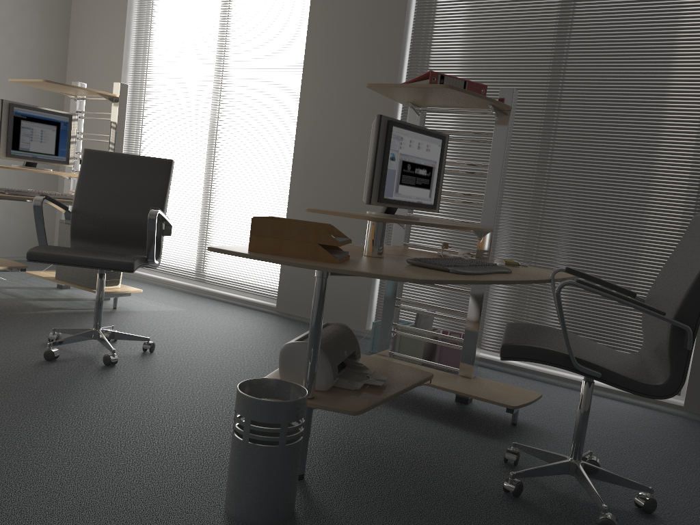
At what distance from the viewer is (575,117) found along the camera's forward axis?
3.62 meters

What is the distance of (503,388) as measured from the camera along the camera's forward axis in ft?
9.56

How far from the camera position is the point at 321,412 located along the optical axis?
2.68 m

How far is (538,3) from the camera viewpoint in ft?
12.2

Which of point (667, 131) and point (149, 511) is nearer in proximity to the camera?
point (149, 511)

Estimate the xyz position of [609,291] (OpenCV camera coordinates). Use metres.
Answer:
(0.79, 0.09, 1.84)

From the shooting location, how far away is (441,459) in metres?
2.33

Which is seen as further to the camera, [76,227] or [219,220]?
[219,220]

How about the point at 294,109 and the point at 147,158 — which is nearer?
the point at 147,158

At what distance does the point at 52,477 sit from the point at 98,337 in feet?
4.47

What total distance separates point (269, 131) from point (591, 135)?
8.16 feet

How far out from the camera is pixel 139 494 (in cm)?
180

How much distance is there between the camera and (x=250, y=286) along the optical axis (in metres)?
4.89

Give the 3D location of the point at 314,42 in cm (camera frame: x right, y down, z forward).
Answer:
(-26, -162, 445)

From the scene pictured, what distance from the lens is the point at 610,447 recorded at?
2689mm

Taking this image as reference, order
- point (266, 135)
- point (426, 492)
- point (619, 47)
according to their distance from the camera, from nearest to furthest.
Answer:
point (426, 492)
point (619, 47)
point (266, 135)

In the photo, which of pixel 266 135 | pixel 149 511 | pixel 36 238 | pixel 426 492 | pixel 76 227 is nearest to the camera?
pixel 149 511

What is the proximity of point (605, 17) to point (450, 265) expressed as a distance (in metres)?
2.26

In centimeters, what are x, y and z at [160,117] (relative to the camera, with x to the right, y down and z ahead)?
(-172, -132, 552)

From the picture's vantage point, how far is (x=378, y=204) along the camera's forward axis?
8.49 ft

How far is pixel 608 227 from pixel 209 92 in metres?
3.44

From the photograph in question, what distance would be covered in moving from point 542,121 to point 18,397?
10.3 ft

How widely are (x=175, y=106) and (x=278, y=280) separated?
1807 mm
